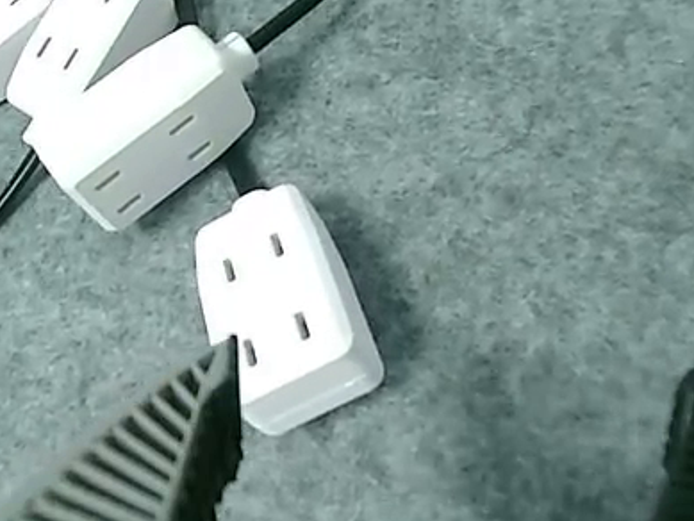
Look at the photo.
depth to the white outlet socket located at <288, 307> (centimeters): 15.4
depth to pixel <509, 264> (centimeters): 16.6
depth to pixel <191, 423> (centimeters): 10.5
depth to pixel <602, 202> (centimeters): 16.4
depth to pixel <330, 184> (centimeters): 18.6
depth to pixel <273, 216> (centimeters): 16.5
